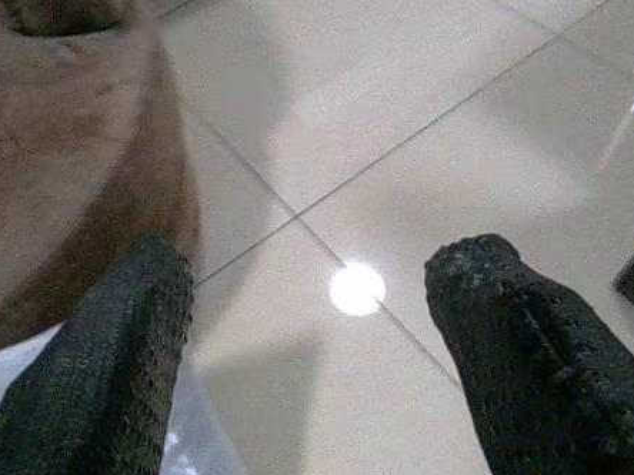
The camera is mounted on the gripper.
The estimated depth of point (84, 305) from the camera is 0.08 m.
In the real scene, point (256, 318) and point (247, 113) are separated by 0.37 m, point to point.
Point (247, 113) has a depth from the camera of 0.96 m.
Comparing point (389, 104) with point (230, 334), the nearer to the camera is point (230, 334).
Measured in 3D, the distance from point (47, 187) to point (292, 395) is 0.40 m.
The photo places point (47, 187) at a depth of 0.45 m.
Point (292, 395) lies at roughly 0.72 m from the camera.
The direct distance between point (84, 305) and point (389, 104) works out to 0.91 m.
